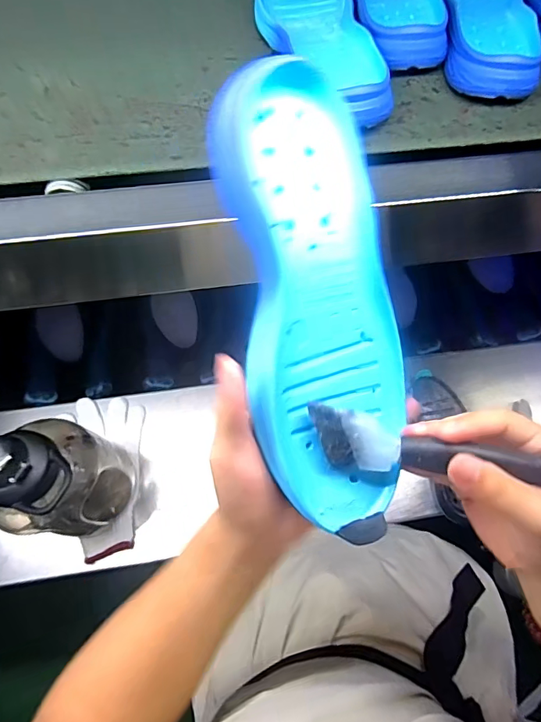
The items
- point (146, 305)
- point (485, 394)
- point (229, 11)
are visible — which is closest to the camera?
point (229, 11)

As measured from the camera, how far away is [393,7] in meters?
0.389

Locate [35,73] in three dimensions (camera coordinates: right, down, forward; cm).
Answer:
(-20.5, -25.3, 40.1)

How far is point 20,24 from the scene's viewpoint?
0.424m

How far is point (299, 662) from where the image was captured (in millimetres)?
405

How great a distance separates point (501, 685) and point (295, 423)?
0.368 meters

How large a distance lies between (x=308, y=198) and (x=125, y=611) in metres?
0.270

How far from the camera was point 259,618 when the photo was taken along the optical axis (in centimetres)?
44.6

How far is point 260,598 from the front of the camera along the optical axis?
0.457 metres

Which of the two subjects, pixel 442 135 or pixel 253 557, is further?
pixel 442 135

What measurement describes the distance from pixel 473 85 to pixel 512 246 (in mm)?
760

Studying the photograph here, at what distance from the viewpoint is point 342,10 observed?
39.5 cm

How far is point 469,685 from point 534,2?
0.645 m

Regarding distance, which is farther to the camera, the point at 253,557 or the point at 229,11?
the point at 229,11

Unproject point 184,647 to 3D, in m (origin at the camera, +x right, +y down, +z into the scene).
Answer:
(-0.047, 0.163, 0.282)

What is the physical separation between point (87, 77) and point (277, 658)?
0.531 meters

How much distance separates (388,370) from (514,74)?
0.911 feet

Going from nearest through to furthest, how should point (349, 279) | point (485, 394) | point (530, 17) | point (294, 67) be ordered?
point (294, 67) → point (349, 279) → point (530, 17) → point (485, 394)

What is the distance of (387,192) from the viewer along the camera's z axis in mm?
327

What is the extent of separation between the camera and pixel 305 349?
253 millimetres

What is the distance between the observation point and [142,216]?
1.127 feet

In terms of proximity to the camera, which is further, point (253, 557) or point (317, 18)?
point (317, 18)

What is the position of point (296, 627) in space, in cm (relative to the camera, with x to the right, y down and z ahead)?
(2.6, 23.6, 42.3)
